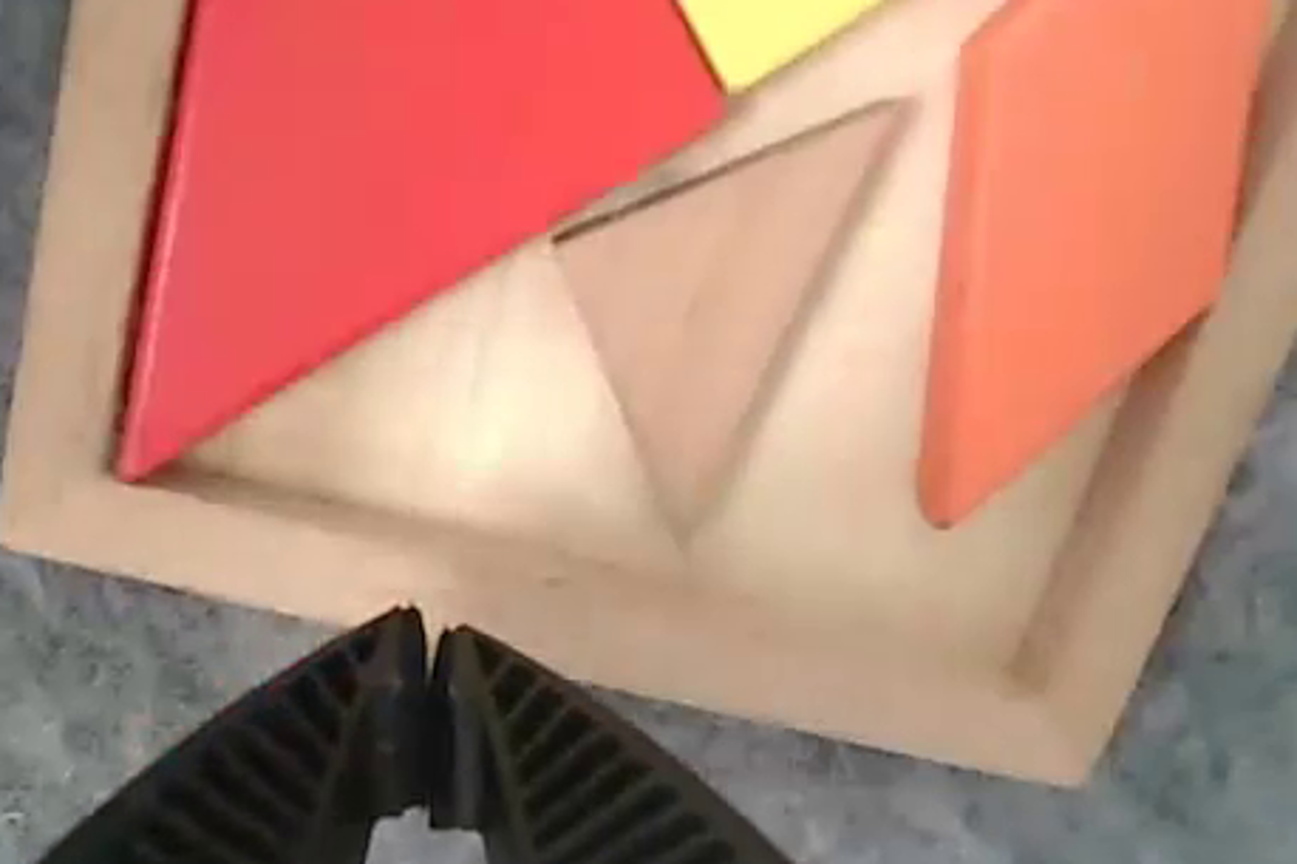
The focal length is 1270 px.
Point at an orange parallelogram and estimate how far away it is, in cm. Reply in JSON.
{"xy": [1100, 145], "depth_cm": 12.7}
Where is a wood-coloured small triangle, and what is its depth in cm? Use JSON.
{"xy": [712, 315], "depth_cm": 13.5}
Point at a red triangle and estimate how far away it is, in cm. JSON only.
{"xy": [414, 86], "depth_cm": 12.3}
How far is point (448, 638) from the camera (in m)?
0.126
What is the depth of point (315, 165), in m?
0.125
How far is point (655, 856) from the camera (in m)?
0.096
